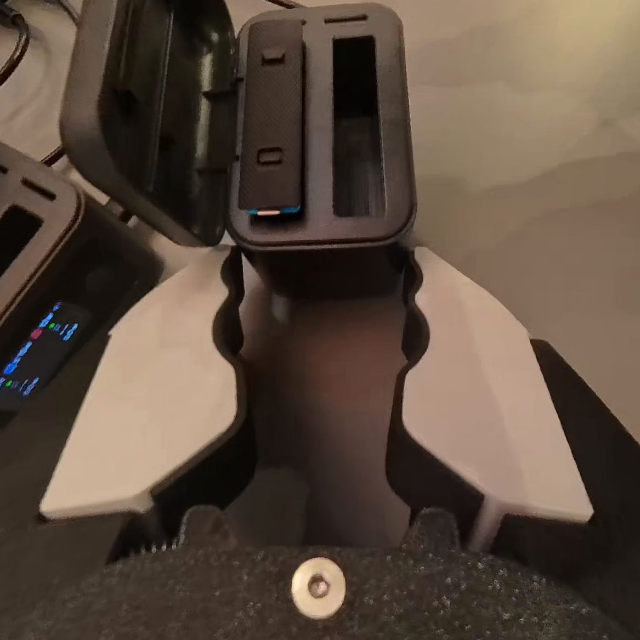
Query: Camera-to-spot at (x=48, y=290) range?
Result: The distance between the lens and the spot at (x=48, y=290) is 11.6 cm.
Query: Camera-to-spot at (x=551, y=219) range?
Result: The distance between the lens and the spot at (x=551, y=219) is 15.0 cm.
Query: Camera-to-spot at (x=5, y=156) range?
Result: The distance between the lens and the spot at (x=5, y=156) is 11.8 cm.
Query: Camera-to-spot at (x=578, y=383) range?
Result: The distance between the lens and the spot at (x=578, y=383) is 8.2 cm.
